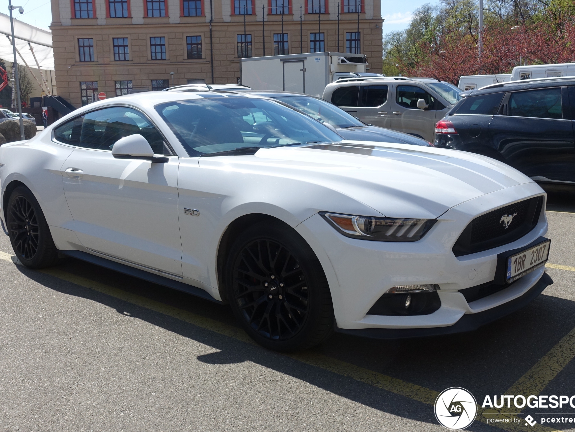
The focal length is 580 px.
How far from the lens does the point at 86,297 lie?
4.41 metres

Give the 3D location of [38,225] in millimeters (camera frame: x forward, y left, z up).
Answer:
(4757, 2040, -75)

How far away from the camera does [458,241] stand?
2936 mm

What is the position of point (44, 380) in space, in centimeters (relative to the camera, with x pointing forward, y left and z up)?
(306, 128, -87)

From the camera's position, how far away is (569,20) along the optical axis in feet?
112

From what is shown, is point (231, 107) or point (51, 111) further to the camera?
point (51, 111)

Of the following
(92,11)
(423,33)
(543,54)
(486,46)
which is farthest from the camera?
(423,33)

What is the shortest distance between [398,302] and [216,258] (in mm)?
1125

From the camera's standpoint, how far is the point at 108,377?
10.1ft

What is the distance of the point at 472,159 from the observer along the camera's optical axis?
379 centimetres

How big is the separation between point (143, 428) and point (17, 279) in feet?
9.25

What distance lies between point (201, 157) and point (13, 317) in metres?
1.74

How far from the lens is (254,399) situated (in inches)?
111

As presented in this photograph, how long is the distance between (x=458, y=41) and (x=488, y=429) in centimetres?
3791

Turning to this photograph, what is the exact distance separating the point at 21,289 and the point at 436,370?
326 centimetres

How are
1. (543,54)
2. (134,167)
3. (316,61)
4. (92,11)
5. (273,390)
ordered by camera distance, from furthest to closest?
(92,11) > (543,54) > (316,61) > (134,167) > (273,390)

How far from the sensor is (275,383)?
297 centimetres

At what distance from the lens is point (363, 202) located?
2.88 metres

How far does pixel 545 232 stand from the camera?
3531mm

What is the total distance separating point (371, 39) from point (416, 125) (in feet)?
138

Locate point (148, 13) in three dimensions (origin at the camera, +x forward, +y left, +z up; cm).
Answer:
(5091, 1220, 1765)

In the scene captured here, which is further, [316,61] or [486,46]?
[486,46]

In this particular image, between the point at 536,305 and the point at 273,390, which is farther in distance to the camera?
the point at 536,305
